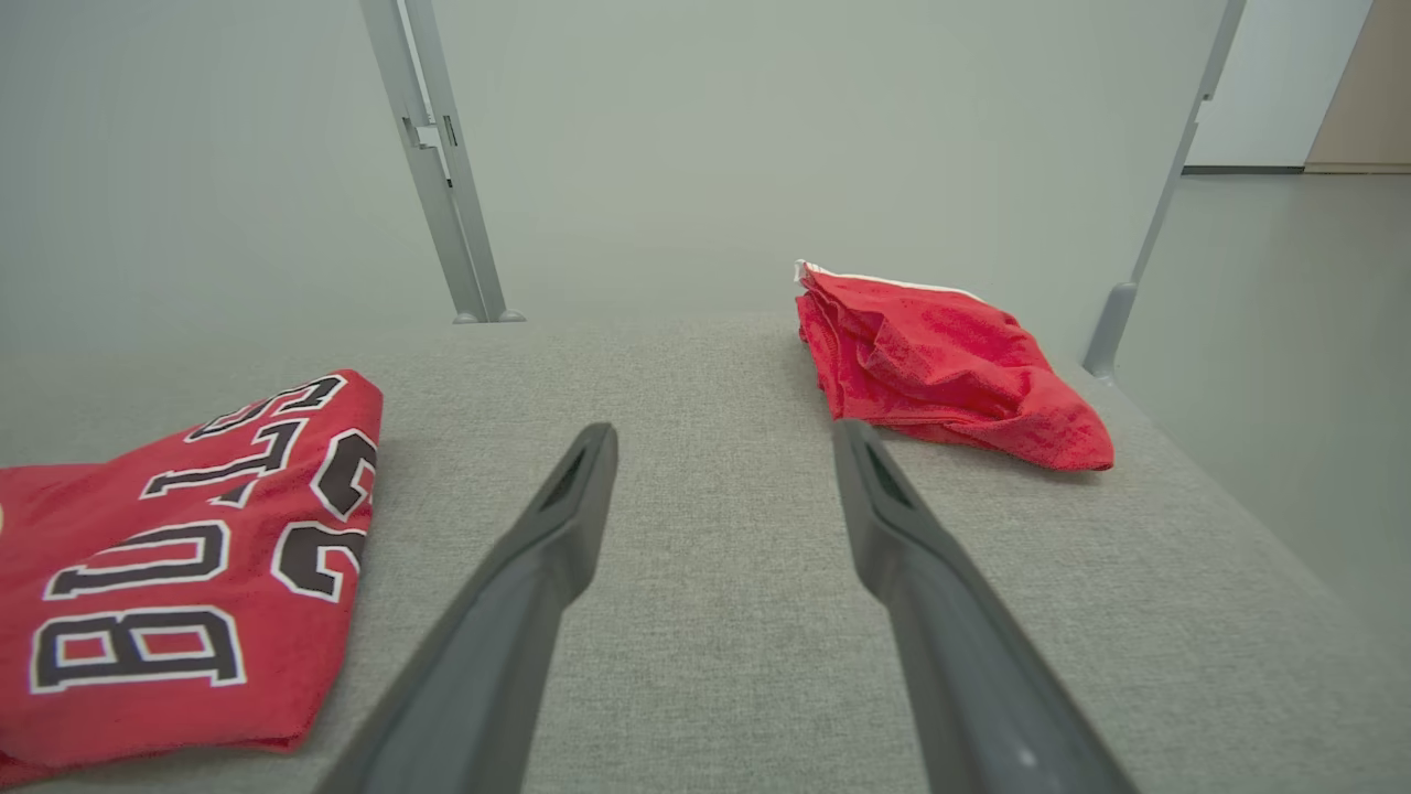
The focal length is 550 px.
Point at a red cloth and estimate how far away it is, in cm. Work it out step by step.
Pixel: (933, 365)
Endpoints: (801, 333), (1078, 396)
Size in pixels = sqrt((1078 - 801)^2 + (396 - 333)^2) = 284 px
Real size: about 15.0 cm
Distance = focal length * real size / size in pixels = 550 * 15.0 / 284 = 29.0 cm
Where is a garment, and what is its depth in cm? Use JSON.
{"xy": [183, 547], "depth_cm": 19.3}
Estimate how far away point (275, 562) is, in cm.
20.4
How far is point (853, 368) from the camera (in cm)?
30.3
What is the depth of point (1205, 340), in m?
1.712
